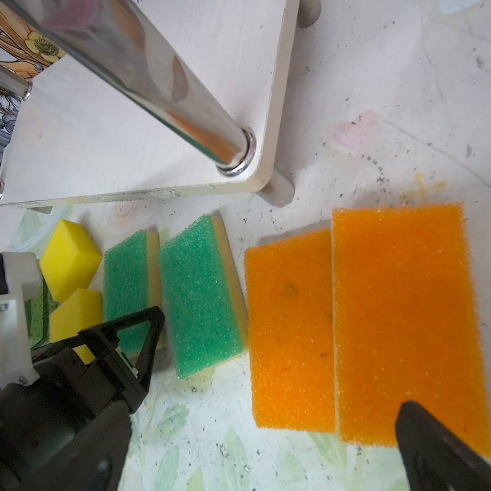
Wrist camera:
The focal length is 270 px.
After a quarter turn clockwise, is the orange sponge located at (406, 331) above or below the yellow sponge located at (70, 260)? Return JSON. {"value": "below"}
From the camera's view, the space between the orange sponge located at (406, 331) and the light green sponge located at (201, 290) lies on which side of the orange sponge located at (406, 331), right or left? Return JSON. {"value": "left"}
To bring the yellow sponge located at (70, 260) into the middle of the view after focusing on the light green sponge located at (201, 290), should I tell the operator to pan left or right? Return JSON. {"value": "left"}
If someone said the light green sponge located at (201, 290) is nearer the camera than the yellow sponge located at (70, 260), would they be right or wrong? Return JSON. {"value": "right"}
